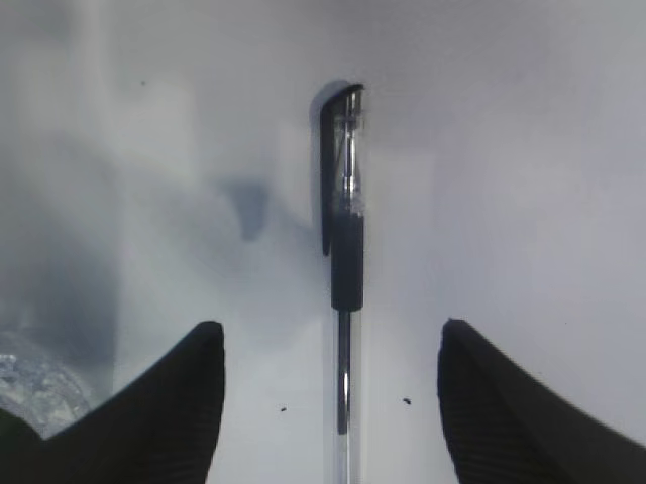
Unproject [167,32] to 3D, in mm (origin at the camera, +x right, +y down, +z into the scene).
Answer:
(-43, -54, 139)

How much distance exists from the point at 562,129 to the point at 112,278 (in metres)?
0.145

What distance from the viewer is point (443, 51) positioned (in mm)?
144

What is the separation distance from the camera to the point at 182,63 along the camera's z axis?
141 mm

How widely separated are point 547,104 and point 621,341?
8.5 centimetres

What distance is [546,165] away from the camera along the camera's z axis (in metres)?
0.153

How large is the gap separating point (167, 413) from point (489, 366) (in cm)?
5.8

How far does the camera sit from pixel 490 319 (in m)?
0.165

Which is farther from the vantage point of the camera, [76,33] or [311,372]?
[311,372]

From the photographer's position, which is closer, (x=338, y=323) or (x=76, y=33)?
(x=76, y=33)

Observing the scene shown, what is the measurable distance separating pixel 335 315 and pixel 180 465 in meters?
0.081

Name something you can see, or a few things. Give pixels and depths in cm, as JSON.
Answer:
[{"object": "pen", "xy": [345, 262], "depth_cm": 15.2}]

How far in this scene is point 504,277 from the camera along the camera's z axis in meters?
0.162

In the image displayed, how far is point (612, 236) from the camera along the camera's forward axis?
0.160 meters

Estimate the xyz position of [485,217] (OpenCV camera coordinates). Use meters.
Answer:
(0.051, -0.003, 0.157)

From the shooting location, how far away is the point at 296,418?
0.172 metres

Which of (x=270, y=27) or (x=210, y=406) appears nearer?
(x=210, y=406)

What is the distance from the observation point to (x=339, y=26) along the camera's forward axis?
141 millimetres
